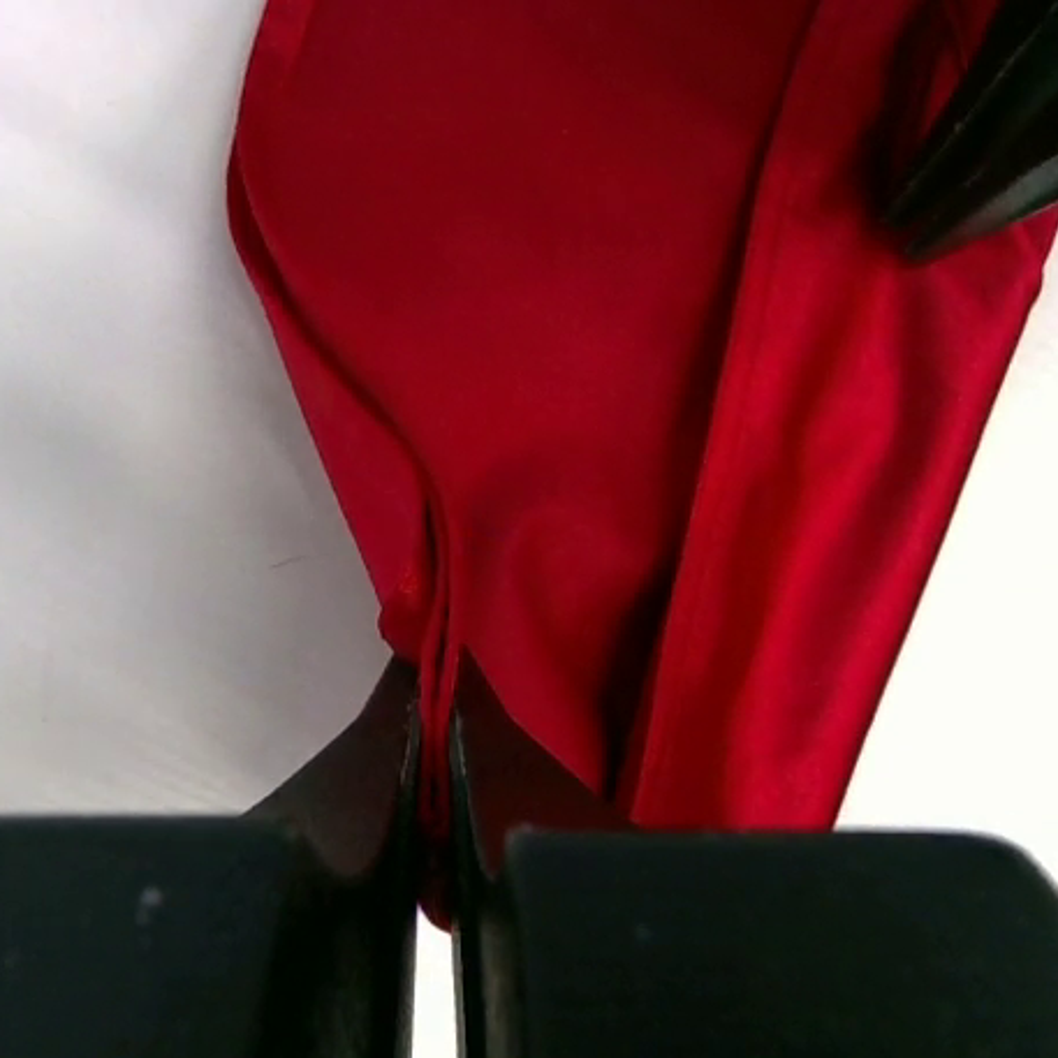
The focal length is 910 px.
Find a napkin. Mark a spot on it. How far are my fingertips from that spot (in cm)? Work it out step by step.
Where the fingertips would meet: at (431, 672), depth ≈ 14.9 cm
Napkin: at (589, 348), depth ≈ 19.6 cm
Forward = object depth - fingertip depth = 19.6 - 14.9 = 4.7 cm
Right of the fingertips ≈ 3.3 cm
Down from the fingertips ≈ -6.4 cm
Distance = √(forward² + right² + down²) = √(4.7² + 3.3² + (-6.4)²) = 8.6 cm
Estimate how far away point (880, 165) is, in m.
0.200
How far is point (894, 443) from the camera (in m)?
0.208
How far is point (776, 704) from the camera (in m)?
0.206
